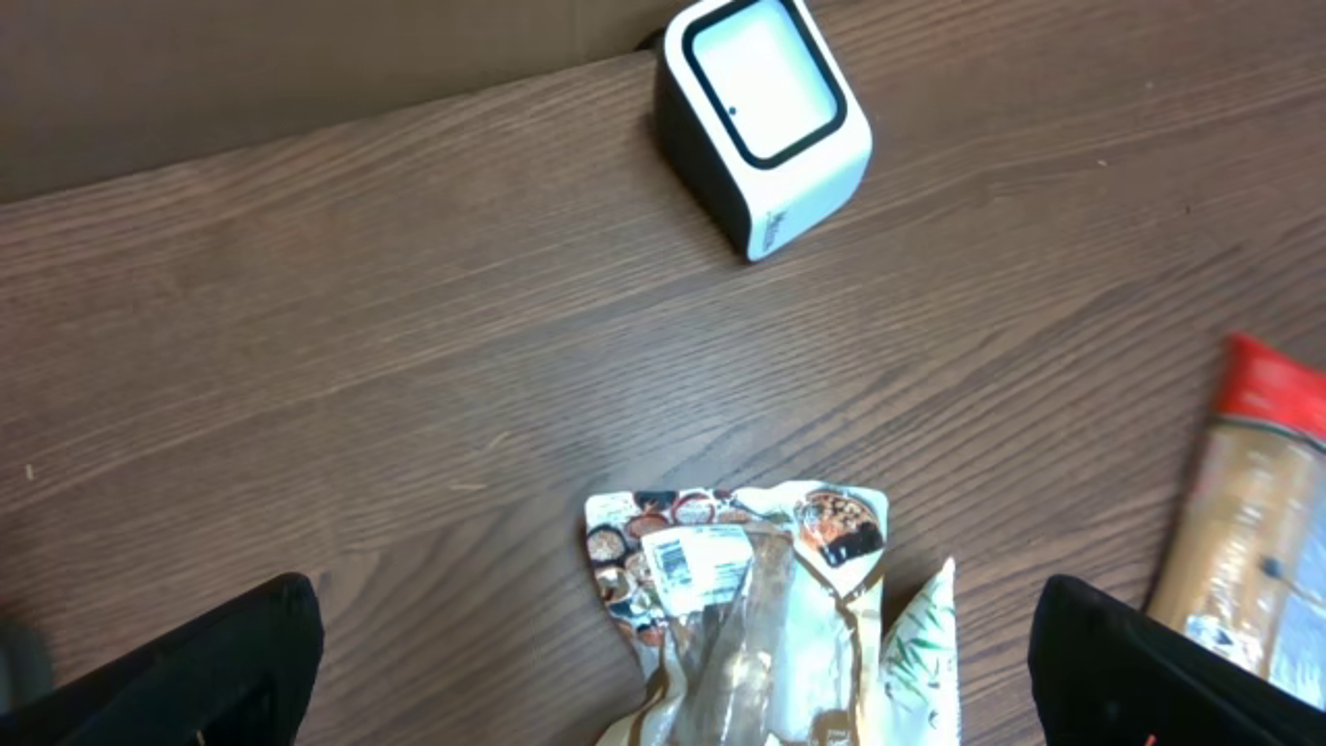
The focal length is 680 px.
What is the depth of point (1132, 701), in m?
0.07
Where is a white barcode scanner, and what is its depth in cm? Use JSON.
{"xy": [765, 115], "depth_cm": 35.1}
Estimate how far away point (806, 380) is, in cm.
39.0
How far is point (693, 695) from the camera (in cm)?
6.2
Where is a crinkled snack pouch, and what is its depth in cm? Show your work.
Location: (757, 610)
Edge pixels: (610, 613), (954, 613)
Apparent span = 954 - 610 = 344 px
Actual span: about 16.7 cm
Depth = focal length * actual span / apparent span = 680 * 16.7 / 344 = 33.0 cm
